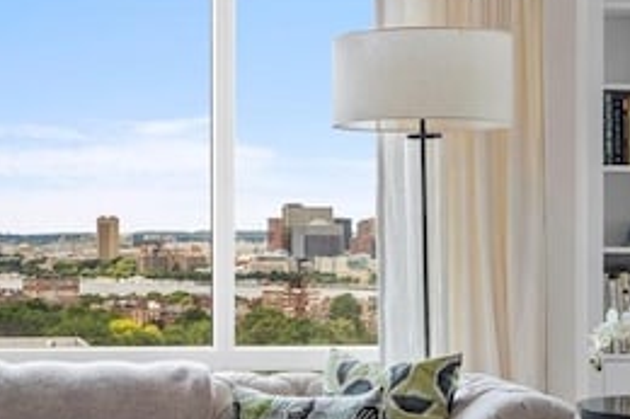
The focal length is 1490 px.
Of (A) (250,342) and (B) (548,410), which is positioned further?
(A) (250,342)

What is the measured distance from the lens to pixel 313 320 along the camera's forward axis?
5860 mm

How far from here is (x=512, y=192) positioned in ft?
17.6

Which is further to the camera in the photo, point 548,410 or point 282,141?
point 282,141

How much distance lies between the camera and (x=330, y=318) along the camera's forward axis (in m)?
5.88

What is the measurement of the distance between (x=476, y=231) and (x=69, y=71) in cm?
169

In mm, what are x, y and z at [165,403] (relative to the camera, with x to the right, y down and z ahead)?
(-434, 567, 4325)

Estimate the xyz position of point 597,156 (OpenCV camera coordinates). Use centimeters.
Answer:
(96, -18, 524)

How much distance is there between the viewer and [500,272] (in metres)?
5.35

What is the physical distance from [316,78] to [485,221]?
989 millimetres

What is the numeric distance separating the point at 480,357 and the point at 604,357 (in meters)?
0.41

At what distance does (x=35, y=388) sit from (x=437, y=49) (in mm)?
1557

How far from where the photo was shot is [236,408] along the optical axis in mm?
4365

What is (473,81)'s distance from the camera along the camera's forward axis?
454 cm

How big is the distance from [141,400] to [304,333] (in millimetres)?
1599

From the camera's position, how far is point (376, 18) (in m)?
5.36

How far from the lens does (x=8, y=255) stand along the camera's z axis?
5662 mm

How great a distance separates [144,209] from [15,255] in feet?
1.75

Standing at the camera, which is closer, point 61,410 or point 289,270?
point 61,410

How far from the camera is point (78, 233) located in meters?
5.75

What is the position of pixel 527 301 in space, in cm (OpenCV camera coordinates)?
(74, 32, 534)
